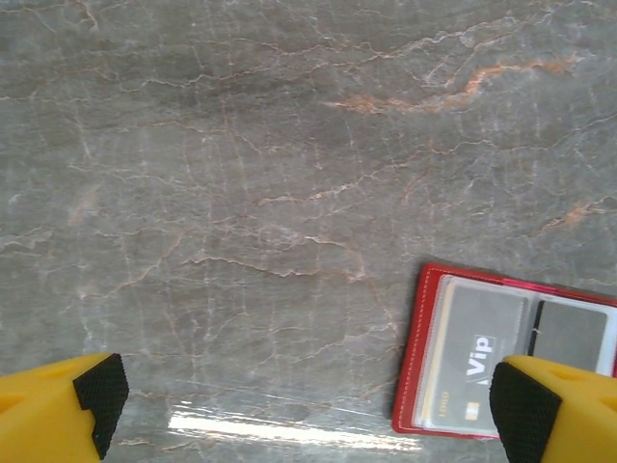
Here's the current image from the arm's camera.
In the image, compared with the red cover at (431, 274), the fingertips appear lower.
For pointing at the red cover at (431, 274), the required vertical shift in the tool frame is down.
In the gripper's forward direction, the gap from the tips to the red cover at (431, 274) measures 5.0 inches.
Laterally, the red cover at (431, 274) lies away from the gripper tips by 2.9 inches to the right.
